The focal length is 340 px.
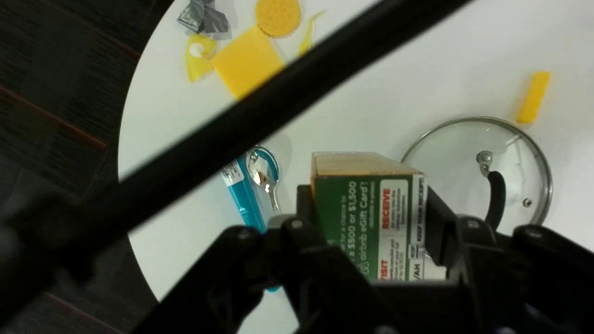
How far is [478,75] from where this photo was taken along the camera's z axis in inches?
14.16

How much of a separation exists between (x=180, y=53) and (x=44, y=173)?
3.651ft

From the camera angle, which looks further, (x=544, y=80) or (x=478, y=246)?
(x=544, y=80)

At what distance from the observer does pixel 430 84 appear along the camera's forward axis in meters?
0.36

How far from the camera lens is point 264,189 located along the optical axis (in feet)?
1.26

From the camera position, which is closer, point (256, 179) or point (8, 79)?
point (256, 179)

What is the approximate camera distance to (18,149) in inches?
45.99

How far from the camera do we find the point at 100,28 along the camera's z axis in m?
1.07

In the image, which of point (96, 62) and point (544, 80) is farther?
point (96, 62)

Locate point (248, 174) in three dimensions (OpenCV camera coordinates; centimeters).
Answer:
(-5.5, 0.8, 37.4)

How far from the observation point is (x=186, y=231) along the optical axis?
1.349 ft

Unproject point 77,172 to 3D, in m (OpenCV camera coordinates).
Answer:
(-0.764, 0.016, 1.171)

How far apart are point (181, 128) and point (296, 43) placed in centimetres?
16.0

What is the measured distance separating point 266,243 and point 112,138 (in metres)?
1.19

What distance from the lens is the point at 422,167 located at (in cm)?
37.9

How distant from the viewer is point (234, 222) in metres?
0.41

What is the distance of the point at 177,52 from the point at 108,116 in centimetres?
90.2
